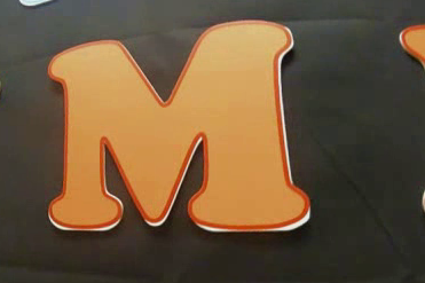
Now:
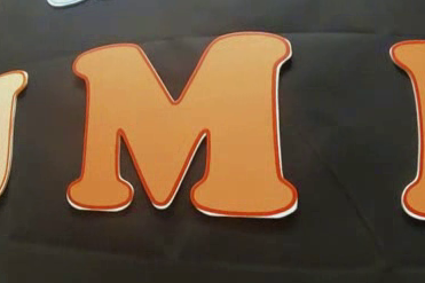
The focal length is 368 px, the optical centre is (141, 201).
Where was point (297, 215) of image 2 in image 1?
[309, 226]
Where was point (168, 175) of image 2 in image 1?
[162, 187]
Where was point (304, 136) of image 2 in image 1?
[313, 136]
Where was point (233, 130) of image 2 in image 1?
[232, 131]
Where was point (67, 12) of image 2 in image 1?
[40, 11]
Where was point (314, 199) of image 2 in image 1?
[328, 206]
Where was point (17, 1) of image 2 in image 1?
out of view
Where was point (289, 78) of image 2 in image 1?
[292, 71]
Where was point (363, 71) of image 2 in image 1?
[371, 60]
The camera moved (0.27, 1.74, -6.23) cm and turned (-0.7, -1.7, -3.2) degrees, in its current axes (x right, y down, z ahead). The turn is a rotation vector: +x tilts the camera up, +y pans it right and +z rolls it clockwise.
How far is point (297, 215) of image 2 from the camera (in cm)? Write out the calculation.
Same point in image 1: (309, 226)
Lens distortion: too large to triangulate
Depth ≈ 46.1 cm
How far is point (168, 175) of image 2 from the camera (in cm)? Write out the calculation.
Same point in image 1: (162, 187)
Lens distortion: small
Without the rotation = (162, 187) rotated by (0.7, 1.7, 3.2) degrees = (174, 184)
Parallax in y = 184 - 175 = 9 px, too small to triangulate
Depth ≈ 53.3 cm
